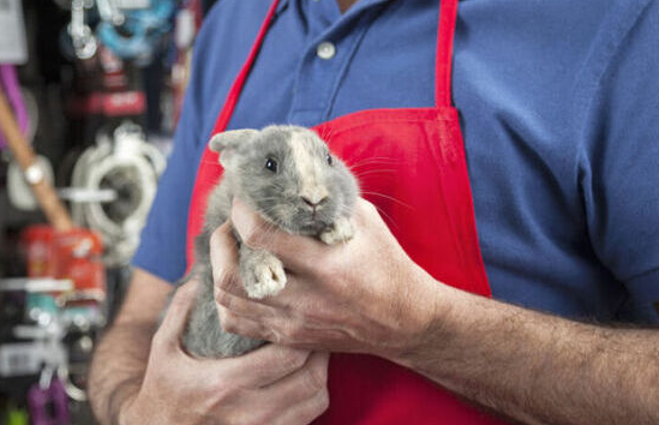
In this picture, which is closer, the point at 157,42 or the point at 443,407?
the point at 443,407

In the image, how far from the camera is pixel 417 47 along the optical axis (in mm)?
1161

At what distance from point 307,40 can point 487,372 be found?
0.57 m

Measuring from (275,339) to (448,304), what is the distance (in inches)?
7.8

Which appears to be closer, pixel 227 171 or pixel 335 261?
pixel 335 261

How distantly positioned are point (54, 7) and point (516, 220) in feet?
7.60

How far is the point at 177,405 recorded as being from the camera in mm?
1074

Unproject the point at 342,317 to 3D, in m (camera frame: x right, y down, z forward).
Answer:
(0.01, 0.11, 0.94)

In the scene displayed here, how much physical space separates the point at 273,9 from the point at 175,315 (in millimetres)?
518

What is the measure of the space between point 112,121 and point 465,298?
222 centimetres

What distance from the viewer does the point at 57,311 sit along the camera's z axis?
8.96ft

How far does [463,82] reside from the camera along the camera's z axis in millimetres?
1104

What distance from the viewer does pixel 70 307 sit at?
2.63 metres

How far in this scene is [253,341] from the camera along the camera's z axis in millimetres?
1066

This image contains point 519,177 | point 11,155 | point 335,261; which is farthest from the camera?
point 11,155

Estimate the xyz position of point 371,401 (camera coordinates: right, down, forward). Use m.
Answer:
(0.05, 0.24, 1.08)

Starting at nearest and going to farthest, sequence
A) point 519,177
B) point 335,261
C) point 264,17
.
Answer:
point 335,261, point 519,177, point 264,17

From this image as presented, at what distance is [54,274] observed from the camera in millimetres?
2725

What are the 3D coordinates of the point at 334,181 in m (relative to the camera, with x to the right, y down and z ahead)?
(0.01, -0.03, 0.94)

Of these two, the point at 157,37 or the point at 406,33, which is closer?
the point at 406,33

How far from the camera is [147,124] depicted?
305 centimetres

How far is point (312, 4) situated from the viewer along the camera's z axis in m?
1.31

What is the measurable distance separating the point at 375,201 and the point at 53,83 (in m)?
2.19
